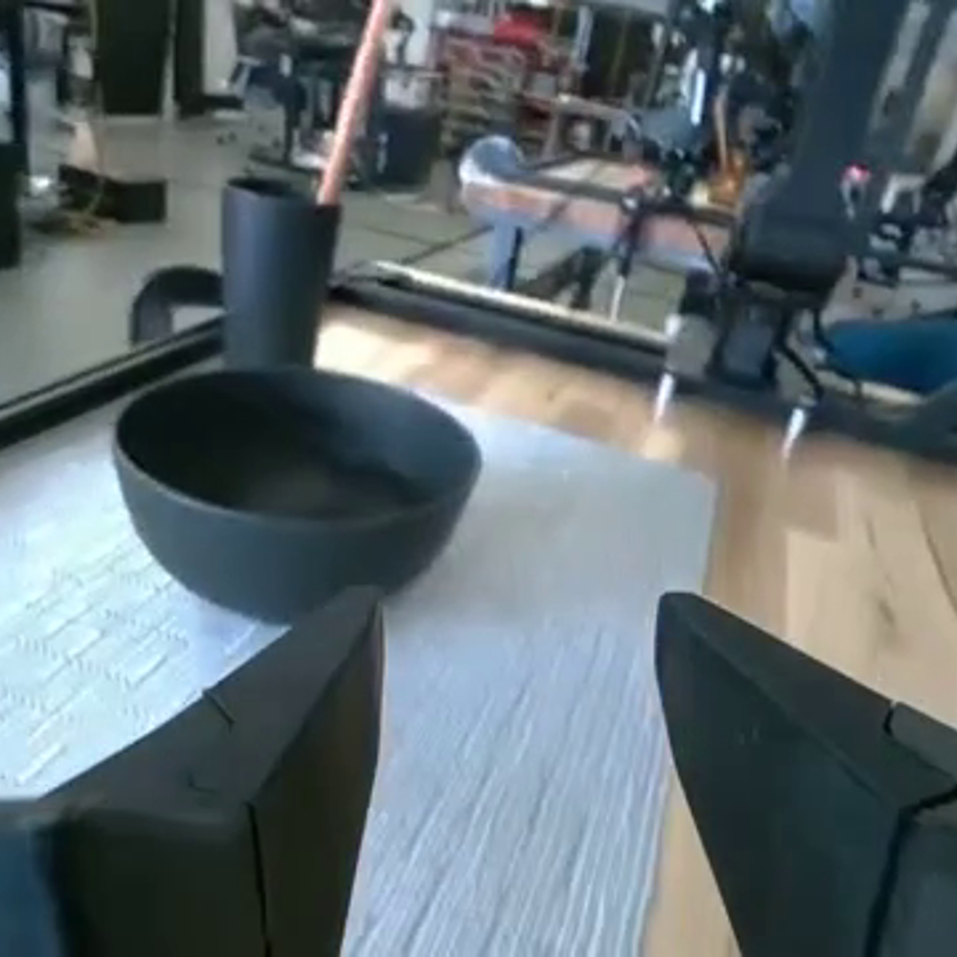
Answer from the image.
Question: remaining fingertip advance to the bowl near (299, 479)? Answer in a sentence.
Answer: The approach-axis offset between the TCP and the bowl near (299, 479) is 316 millimeters.

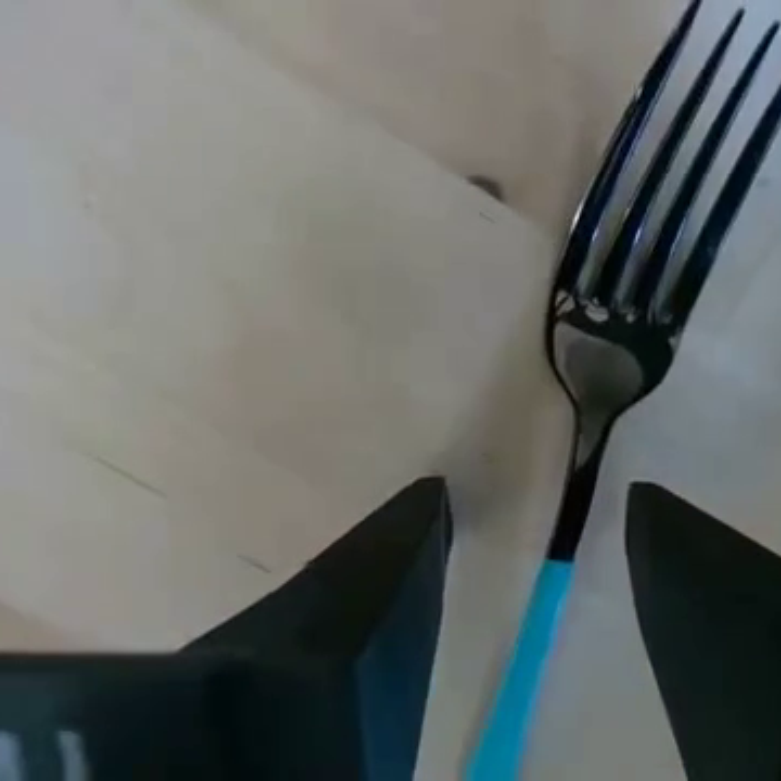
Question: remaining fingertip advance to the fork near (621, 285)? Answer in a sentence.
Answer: The approach-axis offset between the TCP and the fork near (621, 285) is 19 millimeters.

